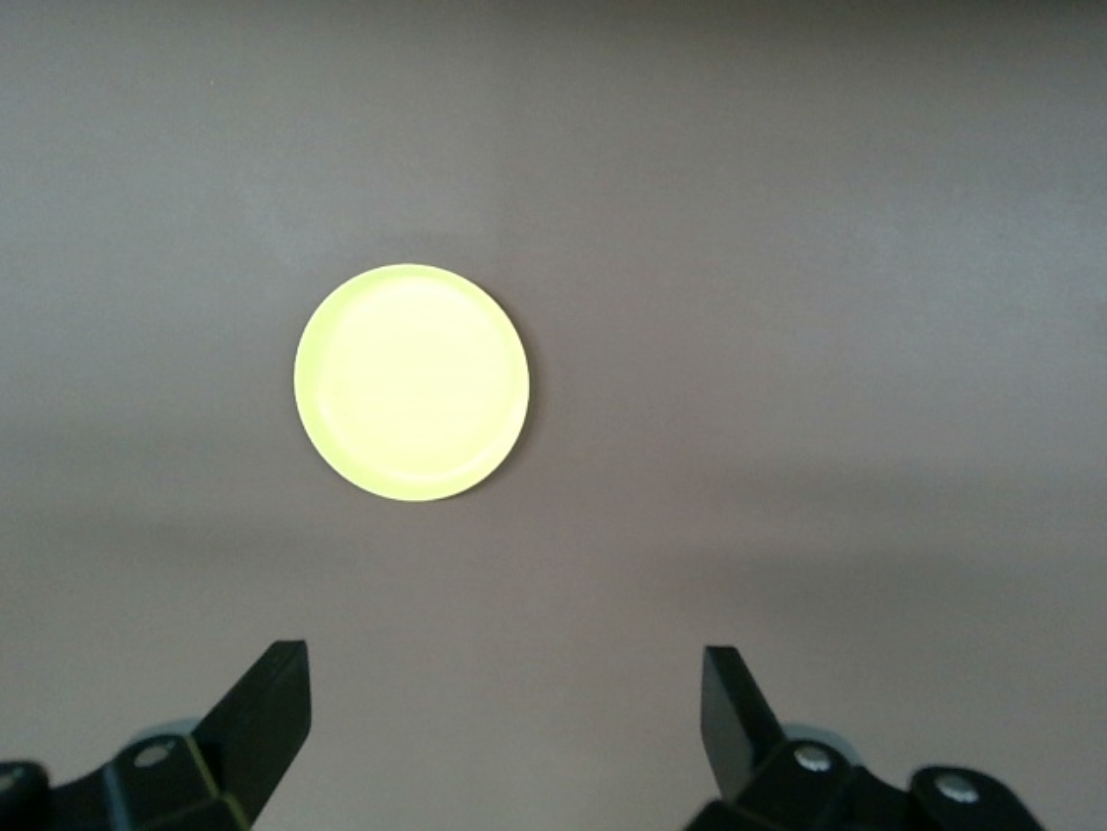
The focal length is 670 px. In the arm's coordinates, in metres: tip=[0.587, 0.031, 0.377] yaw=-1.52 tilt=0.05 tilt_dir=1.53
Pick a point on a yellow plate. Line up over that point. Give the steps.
Yellow plate: pixel (412, 380)
Going straight down, the gripper lands at: (563, 439)
Error right in the picture ≈ -0.121 m
Error up in the picture ≈ 0.050 m
Picture right, in the arm's axes = (cos(yaw), sin(yaw)) = (cos(-1.52), sin(-1.52)) = (0.051, -0.999)
Picture up, in the arm's axes = (-sin(yaw), cos(yaw)) = (0.999, 0.051)
Move = error right * picture right + error up * picture up = -0.121 * (0.051, -0.999) + 0.050 * (0.999, 0.051) = (0.044, 0.123) m
New position = tip + move = (0.587, 0.031) + (0.044, 0.123) = (0.631, 0.154) m
Length of the move = sqrt(0.044^2 + 0.123^2) = 0.131 m
Already lined up (within 0.02 m)? 0.131 >= 0.02, so no
